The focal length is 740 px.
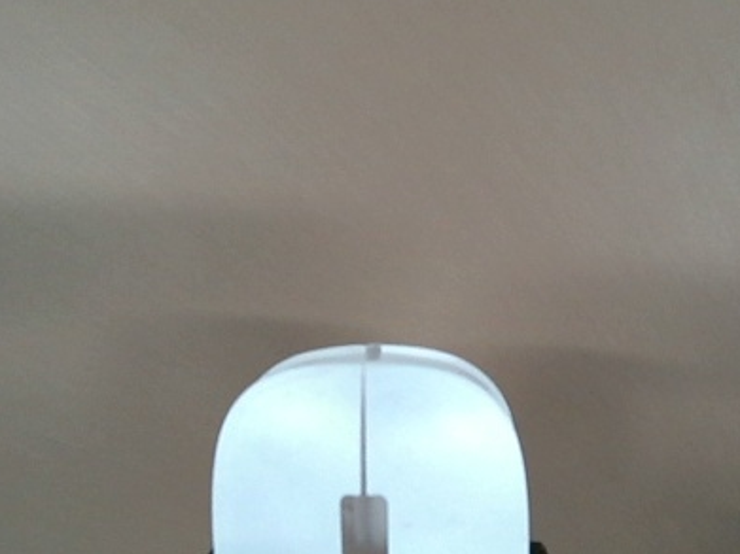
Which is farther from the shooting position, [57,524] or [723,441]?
[57,524]

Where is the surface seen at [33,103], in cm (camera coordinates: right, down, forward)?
(-8.8, -4.5, 20.2)

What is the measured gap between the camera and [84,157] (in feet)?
0.66

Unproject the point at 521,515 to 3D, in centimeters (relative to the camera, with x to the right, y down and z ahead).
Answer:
(2.6, 4.0, 12.0)

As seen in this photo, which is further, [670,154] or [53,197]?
[53,197]

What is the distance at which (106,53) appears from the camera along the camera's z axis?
7.83 inches

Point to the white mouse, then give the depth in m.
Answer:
(368, 524), 0.120 m

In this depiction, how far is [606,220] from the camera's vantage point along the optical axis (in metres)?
0.19

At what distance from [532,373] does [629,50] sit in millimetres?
86

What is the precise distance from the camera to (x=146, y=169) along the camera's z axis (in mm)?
200

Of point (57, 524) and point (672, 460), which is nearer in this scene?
point (672, 460)

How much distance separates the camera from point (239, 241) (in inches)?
7.83

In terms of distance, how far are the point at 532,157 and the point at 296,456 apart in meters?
0.10

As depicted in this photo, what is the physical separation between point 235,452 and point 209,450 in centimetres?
8.7

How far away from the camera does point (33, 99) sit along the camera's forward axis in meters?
0.20

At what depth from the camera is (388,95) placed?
0.19m

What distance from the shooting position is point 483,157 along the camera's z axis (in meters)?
0.19

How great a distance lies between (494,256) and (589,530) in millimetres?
79
